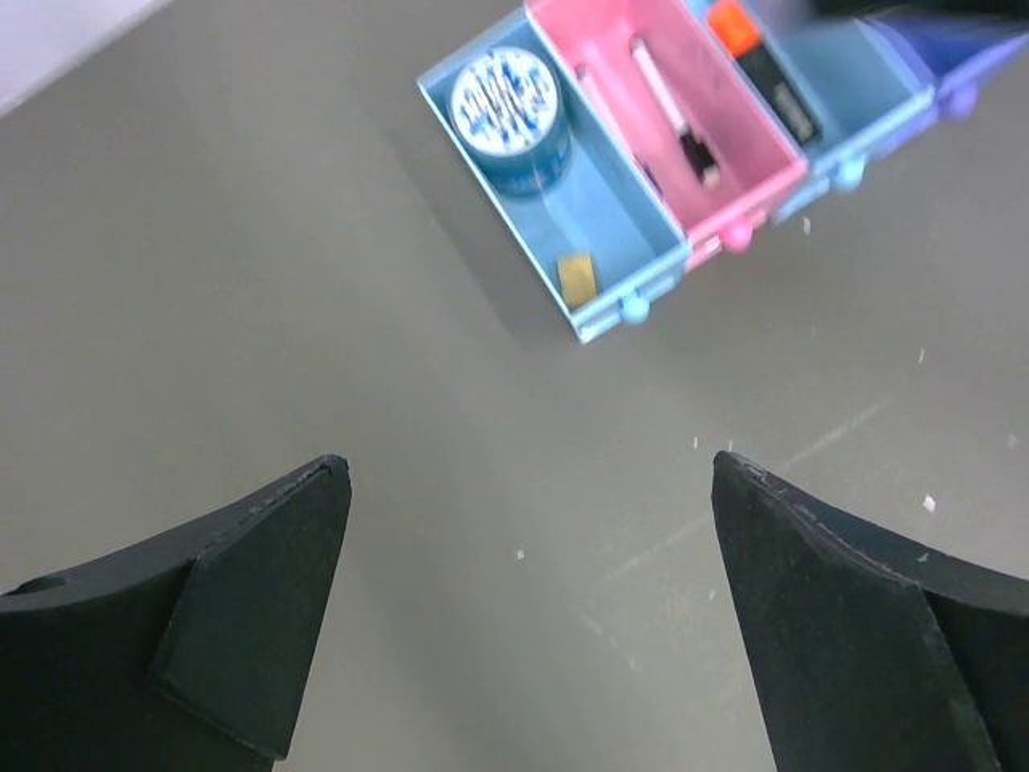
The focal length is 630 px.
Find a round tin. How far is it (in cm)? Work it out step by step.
Pixel: (508, 119)
Edges: (487, 52), (535, 194)
Apparent span = √((535 - 487)² + (194 - 52)²) = 150 px
True span ≈ 8.5 cm
Depth = focal length · true span / apparent span = 630 · 8.5 / 150 = 35.7 cm
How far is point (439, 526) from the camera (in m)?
0.402
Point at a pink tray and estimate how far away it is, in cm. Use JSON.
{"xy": [587, 32], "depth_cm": 40.7}
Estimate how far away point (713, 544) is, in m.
0.386
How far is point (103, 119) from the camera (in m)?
0.451
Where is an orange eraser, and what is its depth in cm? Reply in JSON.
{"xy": [730, 23], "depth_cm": 39.7}
